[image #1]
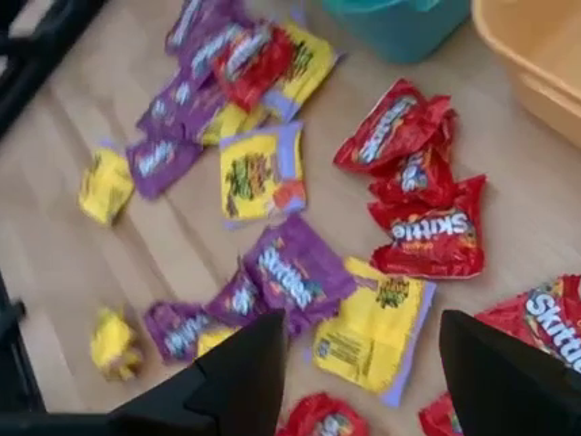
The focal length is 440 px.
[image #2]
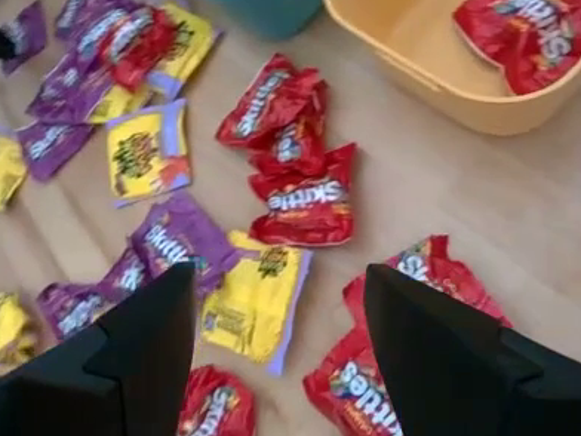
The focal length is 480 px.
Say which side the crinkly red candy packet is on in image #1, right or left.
right
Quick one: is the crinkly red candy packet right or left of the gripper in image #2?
right
